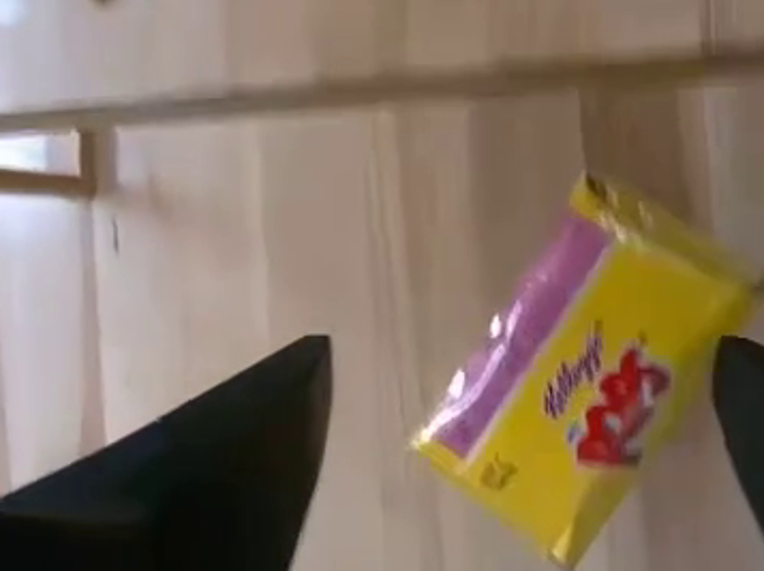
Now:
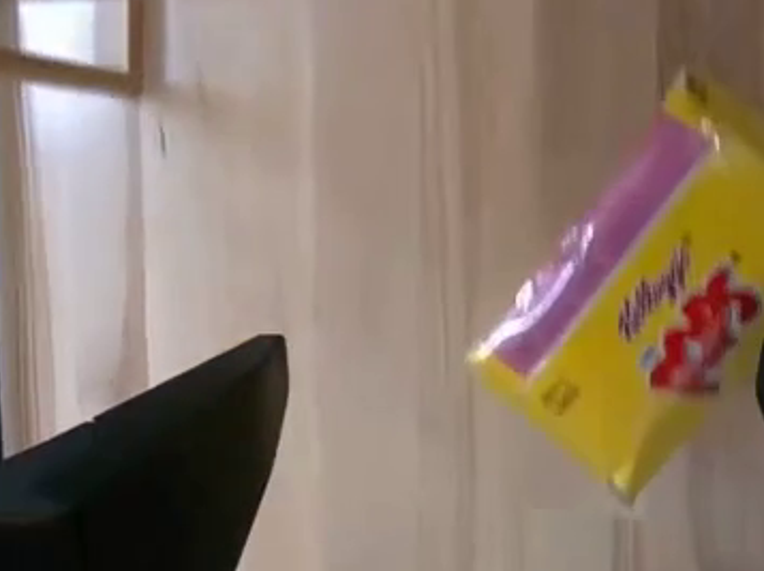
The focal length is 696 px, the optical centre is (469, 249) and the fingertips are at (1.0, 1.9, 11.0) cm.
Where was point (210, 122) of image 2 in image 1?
[164, 220]
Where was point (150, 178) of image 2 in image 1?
[105, 274]
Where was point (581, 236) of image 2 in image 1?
[505, 325]
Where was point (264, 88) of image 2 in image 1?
[215, 187]
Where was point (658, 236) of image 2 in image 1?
[574, 321]
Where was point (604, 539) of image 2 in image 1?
out of view
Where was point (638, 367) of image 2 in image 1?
[565, 443]
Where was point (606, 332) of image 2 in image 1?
[534, 412]
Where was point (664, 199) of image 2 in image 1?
[577, 288]
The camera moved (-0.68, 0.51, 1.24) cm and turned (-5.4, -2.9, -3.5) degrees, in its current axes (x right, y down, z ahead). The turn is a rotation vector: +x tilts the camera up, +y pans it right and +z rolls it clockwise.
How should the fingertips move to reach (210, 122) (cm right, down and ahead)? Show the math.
Same point in image 1: (164, 220)
Lens distortion: small
Without the rotation = (164, 220) rotated by (5.4, 2.9, 3.5) degrees = (207, 138)
Disparity in y = 138 − 122 = 16 px
Pixels from centre = 138 − 249 = -111 px
Depth = (focal length × move down − pixels from centre × move ahead) / disparity = (696 × 0.51 − (-111) × 1.24) / 16 = (354.96 − (-137.64)) / 16 = 492.6 / 16 = 30.8 cm
Right of the camera = (x − centre x) × depth / focal length = (210 − 469) × 30.8 / 696 = -11.5 cm
Down from the camera = (y − centre y) × depth / focal length = (122 − 249) × 30.8 / 696 = -5.6 cm
Offset = (right, down, depth) − fingertips = (-11.5, -5.6, 30.8) − (1.0, 1.9, 11.0) = (-12.5, -7.5, 19.8) cm
If I closed now, would that point be between the fingertips? no
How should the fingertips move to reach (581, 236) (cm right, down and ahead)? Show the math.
Same point in image 1: (505, 325)
Lens distortion: small
Without the rotation = (505, 325) rotated by (5.4, 2.9, 3.5) degrees = (537, 262)
Disparity in x = 537 − 581 = -44 px
Pixels from centre = 537 − 469 = 68 px
Depth = (focal length × move right − pixels from centre × move ahead) / disparity = (696 × (-0.68) − 68 × 1.24) / (-44) = (-473.28 − 84.32) / (-44) = -557.6 / (-44) = 12.7 cm
Right of the camera = (x − centre x) × depth / focal length = (581 − 469) × 12.7 / 696 = 2.0 cm
Down from the camera = (y − centre y) × depth / focal length = (236 − 249) × 12.7 / 696 = -0.2 cm
Offset = (right, down, depth) − fingertips = (2.0, -0.2, 12.7) − (1.0, 1.9, 11.0) = (1.0, -2.1, 1.7) cm
If I closed now, would that point be between the fingertips? no
